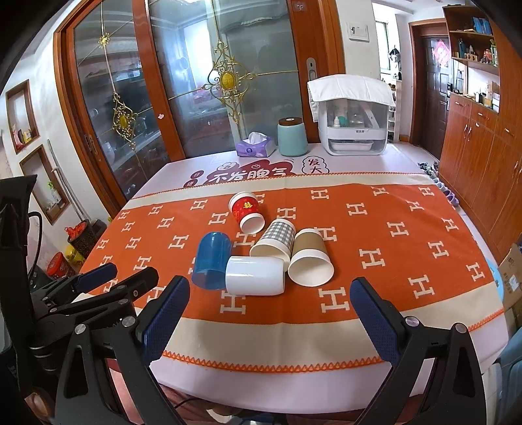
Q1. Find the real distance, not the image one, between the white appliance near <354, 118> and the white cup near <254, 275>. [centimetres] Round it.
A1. The straight-line distance between the white appliance and the white cup near <254, 275> is 65 centimetres.

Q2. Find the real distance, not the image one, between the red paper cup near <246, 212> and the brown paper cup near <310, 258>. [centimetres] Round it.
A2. The straight-line distance between the red paper cup near <246, 212> and the brown paper cup near <310, 258> is 18 centimetres.

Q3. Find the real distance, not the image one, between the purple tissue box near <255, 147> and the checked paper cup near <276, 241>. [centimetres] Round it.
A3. The straight-line distance between the purple tissue box and the checked paper cup near <276, 241> is 54 centimetres.

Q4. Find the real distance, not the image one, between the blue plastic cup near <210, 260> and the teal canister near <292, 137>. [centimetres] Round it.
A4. The straight-line distance between the blue plastic cup near <210, 260> and the teal canister is 56 centimetres.

